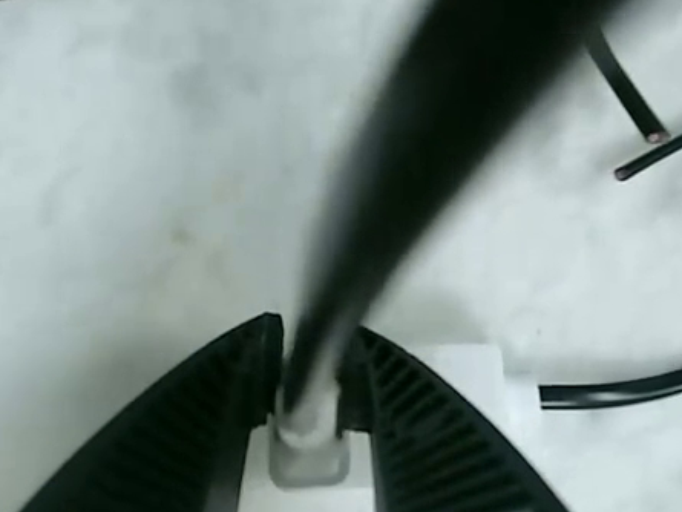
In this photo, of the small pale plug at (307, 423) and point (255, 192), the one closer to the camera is the small pale plug at (307, 423).
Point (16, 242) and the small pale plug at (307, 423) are 94 millimeters apart.
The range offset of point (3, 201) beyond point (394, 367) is 51 millimeters.
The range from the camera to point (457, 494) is 89 millimeters.
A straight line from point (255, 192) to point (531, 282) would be 70 millimeters long.
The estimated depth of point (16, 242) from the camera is 170 millimeters.
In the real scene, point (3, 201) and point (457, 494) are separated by 136 millimeters, point to point.
